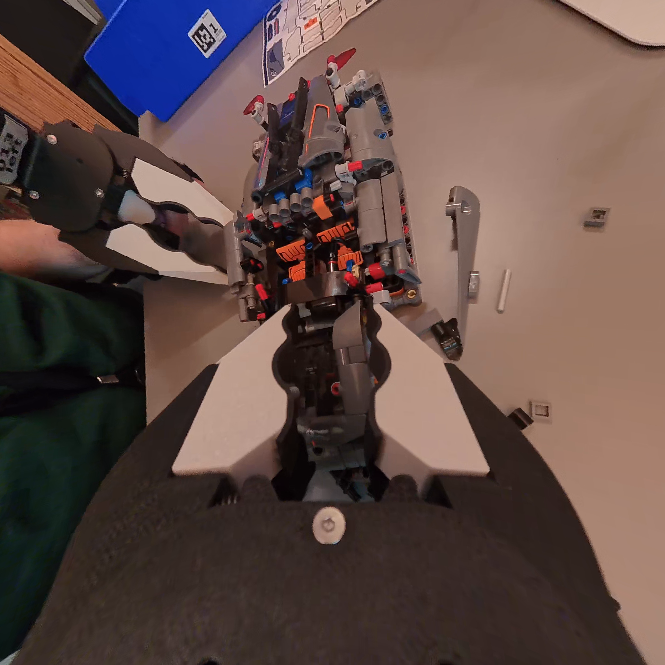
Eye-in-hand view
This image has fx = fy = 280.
Between the point at column 460, row 290 and the point at column 287, row 138, which is nearer the lens? Use a full sentence.
Answer: Comparing the point at column 287, row 138 with the point at column 460, row 290, the nearer to the camera is the point at column 460, row 290.
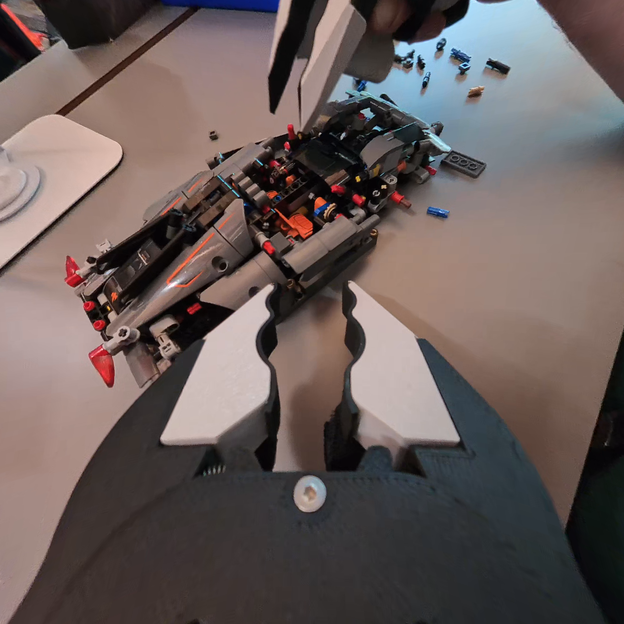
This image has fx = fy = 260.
Between the point at column 285, row 417 and the point at column 611, row 155, which is nearer the lens? Use a full sentence.
Answer: Comparing the point at column 611, row 155 with the point at column 285, row 417, the nearer to the camera is the point at column 285, row 417.
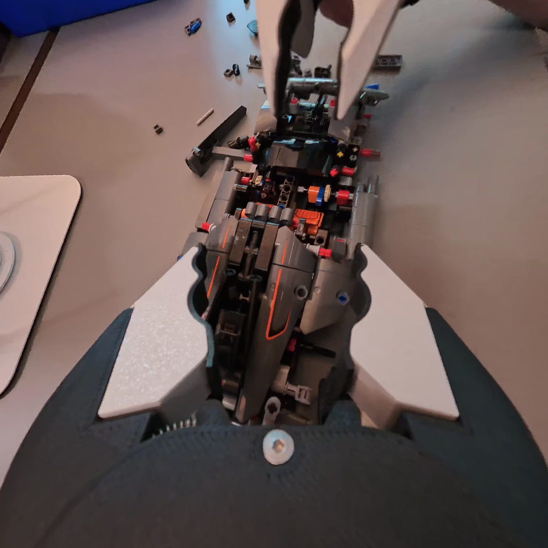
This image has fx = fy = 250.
Between the point at column 218, row 79 and the point at column 447, row 123, which is nearer the lens? Use a full sentence.
Answer: Comparing the point at column 447, row 123 with the point at column 218, row 79, the nearer to the camera is the point at column 447, row 123.
